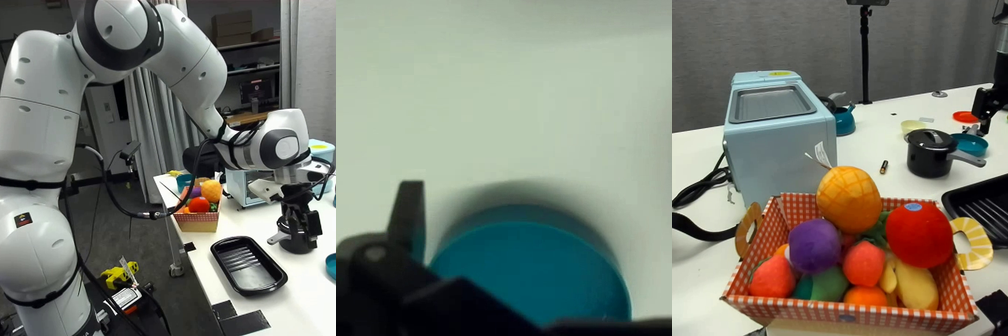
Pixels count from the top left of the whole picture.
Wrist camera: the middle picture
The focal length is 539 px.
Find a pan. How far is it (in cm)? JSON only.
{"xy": [530, 267], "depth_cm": 31.0}
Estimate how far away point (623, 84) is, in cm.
26.7
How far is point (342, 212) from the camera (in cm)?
32.0
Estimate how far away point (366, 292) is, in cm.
10.7
